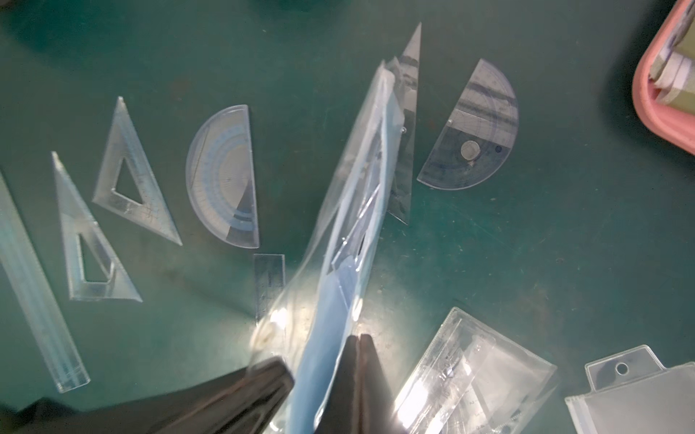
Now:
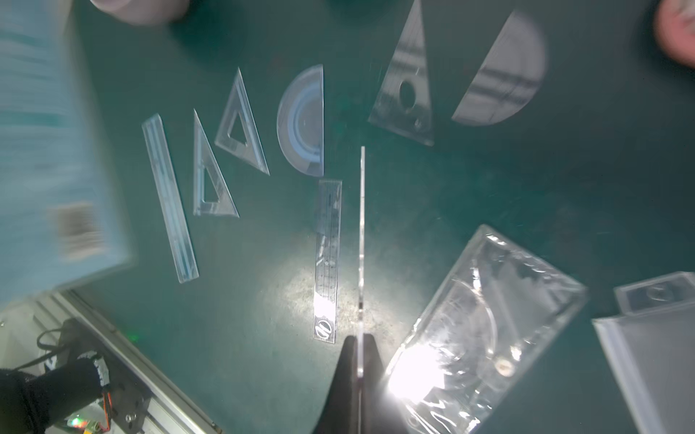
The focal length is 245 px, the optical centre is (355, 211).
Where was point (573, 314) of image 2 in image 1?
[546, 395]
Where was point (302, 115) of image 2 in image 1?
[222, 167]
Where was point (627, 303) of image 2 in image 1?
[593, 381]
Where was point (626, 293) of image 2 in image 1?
[593, 370]
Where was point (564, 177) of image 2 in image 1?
[537, 252]
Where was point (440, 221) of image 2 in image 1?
[406, 303]
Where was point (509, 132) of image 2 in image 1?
[479, 200]
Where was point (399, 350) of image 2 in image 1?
out of view
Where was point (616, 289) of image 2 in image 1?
[587, 365]
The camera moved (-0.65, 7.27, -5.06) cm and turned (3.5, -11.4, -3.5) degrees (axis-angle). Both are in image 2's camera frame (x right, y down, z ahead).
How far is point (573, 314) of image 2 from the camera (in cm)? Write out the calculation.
Match in image 1: (546, 395)
Lens distortion: small, but non-square pixels can throw off triangulation
Depth by eye ≈ 19.5 cm
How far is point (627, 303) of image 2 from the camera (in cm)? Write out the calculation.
Match in image 1: (593, 381)
Lens distortion: small, but non-square pixels can throw off triangulation
Depth by eye ≈ 18.5 cm
